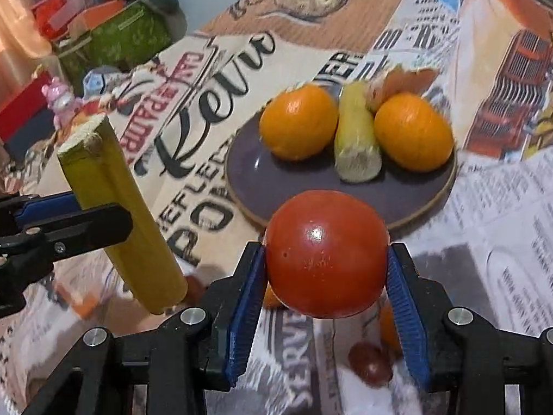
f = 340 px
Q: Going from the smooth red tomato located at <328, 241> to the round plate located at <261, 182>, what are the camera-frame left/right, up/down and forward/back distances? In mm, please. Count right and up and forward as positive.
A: [-52, 13, 172]
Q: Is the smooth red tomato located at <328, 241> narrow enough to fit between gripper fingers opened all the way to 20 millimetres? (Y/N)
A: N
